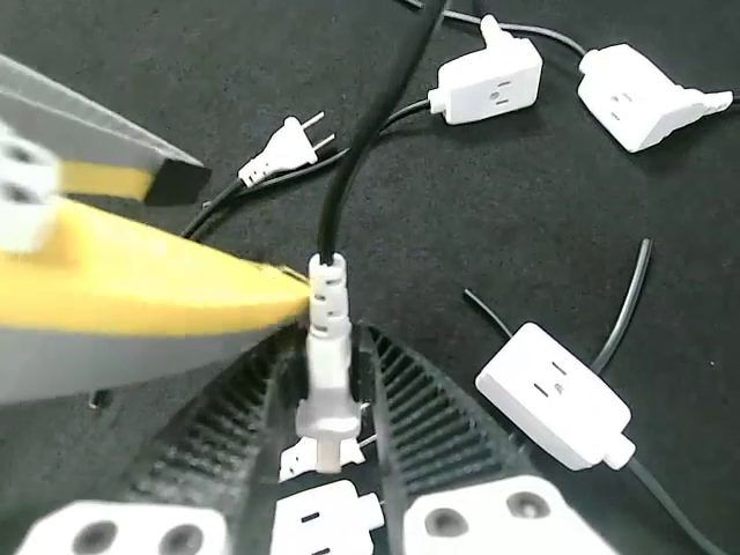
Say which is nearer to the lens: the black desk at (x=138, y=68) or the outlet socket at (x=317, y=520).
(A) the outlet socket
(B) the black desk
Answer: (A) the outlet socket
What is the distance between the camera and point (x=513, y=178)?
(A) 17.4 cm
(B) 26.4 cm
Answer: (B) 26.4 cm
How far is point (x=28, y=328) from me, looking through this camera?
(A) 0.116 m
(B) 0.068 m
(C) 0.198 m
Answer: (B) 0.068 m
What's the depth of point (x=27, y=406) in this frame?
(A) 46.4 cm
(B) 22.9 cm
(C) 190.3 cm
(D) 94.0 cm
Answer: (B) 22.9 cm
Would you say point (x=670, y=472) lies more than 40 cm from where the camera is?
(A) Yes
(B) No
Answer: (B) No
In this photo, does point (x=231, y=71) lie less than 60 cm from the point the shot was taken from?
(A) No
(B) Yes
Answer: (B) Yes
